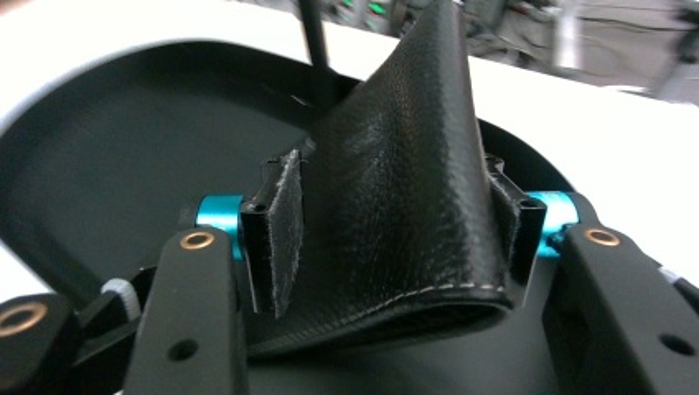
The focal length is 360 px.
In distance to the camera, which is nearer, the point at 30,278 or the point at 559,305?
the point at 559,305

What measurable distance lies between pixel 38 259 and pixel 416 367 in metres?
0.17

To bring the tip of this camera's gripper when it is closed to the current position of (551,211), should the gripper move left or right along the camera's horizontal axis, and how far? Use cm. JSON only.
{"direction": "right", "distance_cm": 4.1}

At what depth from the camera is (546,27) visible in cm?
143.3

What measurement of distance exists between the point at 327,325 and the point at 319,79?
0.401 feet

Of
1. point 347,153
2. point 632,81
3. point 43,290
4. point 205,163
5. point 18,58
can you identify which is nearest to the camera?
point 347,153

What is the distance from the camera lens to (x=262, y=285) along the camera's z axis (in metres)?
0.08

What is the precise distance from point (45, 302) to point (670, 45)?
1.86 meters

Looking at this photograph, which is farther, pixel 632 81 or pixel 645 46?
pixel 645 46

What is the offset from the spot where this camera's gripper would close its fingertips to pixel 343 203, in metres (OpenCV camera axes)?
(-0.011, -0.004, 0.006)

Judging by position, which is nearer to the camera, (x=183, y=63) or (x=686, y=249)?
(x=686, y=249)

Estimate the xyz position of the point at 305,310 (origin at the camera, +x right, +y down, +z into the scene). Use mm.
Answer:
(-12, 33, 103)

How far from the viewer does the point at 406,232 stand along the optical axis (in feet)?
0.29

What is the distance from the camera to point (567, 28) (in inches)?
52.64

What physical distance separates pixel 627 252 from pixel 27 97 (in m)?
0.34

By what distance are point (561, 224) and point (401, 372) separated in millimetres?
75

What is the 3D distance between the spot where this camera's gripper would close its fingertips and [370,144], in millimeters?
27

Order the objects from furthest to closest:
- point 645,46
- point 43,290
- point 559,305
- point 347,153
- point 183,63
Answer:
point 645,46 → point 183,63 → point 43,290 → point 347,153 → point 559,305

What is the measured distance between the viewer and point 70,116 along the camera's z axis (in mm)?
210

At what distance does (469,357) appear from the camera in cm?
12.6

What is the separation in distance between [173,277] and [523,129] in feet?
0.62

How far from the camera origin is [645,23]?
4.662 feet

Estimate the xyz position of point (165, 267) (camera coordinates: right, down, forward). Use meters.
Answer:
(-0.035, 0.013, 0.068)

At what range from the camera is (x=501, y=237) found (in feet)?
0.27

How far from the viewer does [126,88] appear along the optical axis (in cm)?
23.2

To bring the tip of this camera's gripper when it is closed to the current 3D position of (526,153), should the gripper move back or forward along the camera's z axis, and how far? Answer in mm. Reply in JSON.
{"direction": "forward", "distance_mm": 32}

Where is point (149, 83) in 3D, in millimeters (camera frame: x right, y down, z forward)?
(-133, -76, 238)
